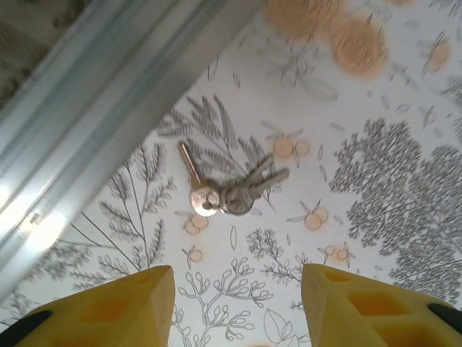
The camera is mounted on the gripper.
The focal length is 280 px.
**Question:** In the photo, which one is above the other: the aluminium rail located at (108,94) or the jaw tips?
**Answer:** The aluminium rail located at (108,94)

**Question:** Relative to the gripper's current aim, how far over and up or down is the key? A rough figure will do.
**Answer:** Left by 1 inch; up by 0 inches

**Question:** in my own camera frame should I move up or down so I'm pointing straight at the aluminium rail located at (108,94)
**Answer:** Up

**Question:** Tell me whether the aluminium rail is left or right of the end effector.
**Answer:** Left

